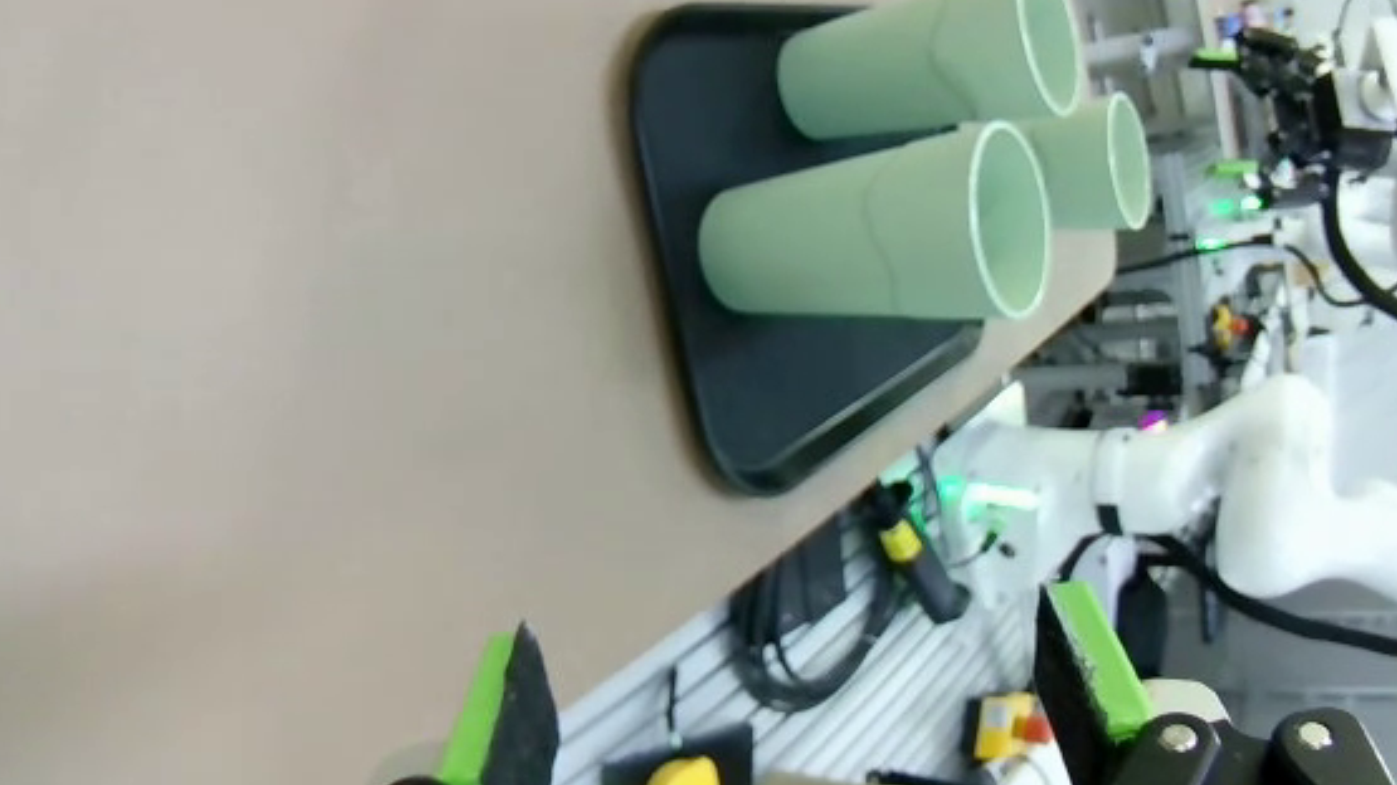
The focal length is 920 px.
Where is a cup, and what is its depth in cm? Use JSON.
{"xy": [982, 49], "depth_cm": 43.4}
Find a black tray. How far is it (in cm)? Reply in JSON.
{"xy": [781, 388], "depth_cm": 51.3}
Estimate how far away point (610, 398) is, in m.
0.42
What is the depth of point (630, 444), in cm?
42.5
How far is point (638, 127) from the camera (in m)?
0.43
